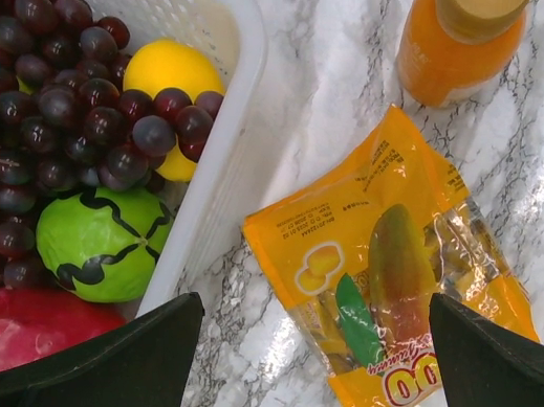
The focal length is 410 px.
<question>Determine which of the lemon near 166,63 and the yellow mango snack bag near 354,251 is closer to the gripper's fingertips and name it.
(A) the yellow mango snack bag (B) the lemon</question>
<answer>A</answer>
<question>In terms of the image's left and right, which way does the small orange juice bottle go to reach the yellow mango snack bag near 354,251?
(A) right (B) left</question>
<answer>B</answer>
<question>If the gripper moves right, does it get farther from the white basket near 221,25?
(A) No (B) Yes</question>
<answer>B</answer>
<question>On screen, must the white basket near 221,25 move down or up to reach the yellow mango snack bag near 354,251?
(A) up (B) down</question>
<answer>B</answer>
